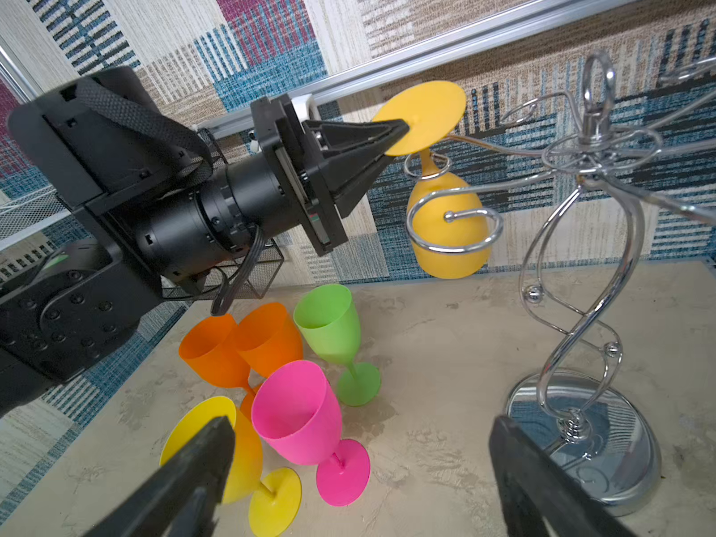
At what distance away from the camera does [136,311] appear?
19.1 centimetres

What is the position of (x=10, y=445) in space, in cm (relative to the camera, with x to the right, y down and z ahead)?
(-67.1, 32.0, 59.2)

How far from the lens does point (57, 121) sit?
161 mm

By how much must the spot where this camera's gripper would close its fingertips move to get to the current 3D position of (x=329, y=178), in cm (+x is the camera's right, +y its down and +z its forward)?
(-2.0, -10.6, 10.7)

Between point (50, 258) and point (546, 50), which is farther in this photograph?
point (546, 50)

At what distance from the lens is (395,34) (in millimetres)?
426

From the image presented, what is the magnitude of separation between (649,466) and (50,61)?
1094 millimetres

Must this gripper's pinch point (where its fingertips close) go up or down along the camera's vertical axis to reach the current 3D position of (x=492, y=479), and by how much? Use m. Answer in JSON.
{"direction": "down", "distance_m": 0.178}

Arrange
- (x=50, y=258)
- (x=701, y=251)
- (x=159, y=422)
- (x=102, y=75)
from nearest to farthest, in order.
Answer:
(x=102, y=75) → (x=50, y=258) → (x=701, y=251) → (x=159, y=422)

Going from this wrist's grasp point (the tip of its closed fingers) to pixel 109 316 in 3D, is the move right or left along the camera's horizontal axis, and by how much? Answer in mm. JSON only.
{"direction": "left", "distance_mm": 153}

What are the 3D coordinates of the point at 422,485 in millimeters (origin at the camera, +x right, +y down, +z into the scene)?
(79, 245, 369)

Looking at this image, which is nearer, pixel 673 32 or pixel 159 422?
pixel 673 32

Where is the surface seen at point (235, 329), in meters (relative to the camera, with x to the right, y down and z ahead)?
(-0.174, 0.081, 0.434)

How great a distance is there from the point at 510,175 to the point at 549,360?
1.086 feet

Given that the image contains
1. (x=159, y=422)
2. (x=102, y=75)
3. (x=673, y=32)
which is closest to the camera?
(x=102, y=75)

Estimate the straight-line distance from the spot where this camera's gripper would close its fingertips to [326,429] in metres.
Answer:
0.243

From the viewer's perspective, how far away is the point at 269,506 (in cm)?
40.5

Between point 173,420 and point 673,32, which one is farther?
point 173,420

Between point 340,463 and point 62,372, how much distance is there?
0.332m

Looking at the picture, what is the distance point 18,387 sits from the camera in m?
0.175

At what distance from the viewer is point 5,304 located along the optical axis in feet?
0.533

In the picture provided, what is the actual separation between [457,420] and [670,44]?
51.4cm

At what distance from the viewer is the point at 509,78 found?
1.400 ft

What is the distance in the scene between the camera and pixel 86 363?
0.189 meters

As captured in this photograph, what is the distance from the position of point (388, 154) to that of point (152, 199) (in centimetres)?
16.6

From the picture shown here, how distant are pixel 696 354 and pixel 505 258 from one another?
28.4 centimetres

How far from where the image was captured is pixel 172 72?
539mm
